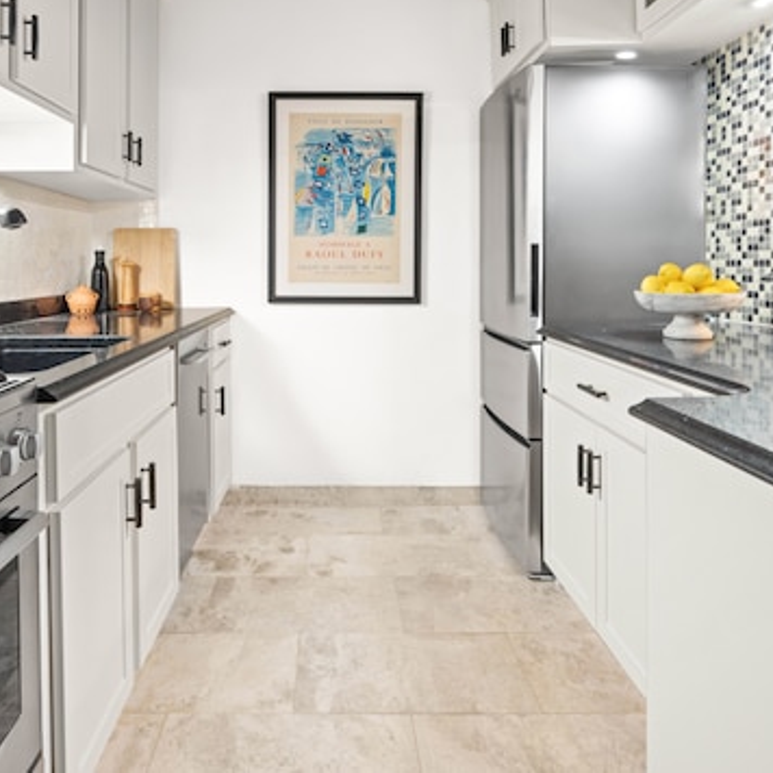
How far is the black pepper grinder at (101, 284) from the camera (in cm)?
321.7
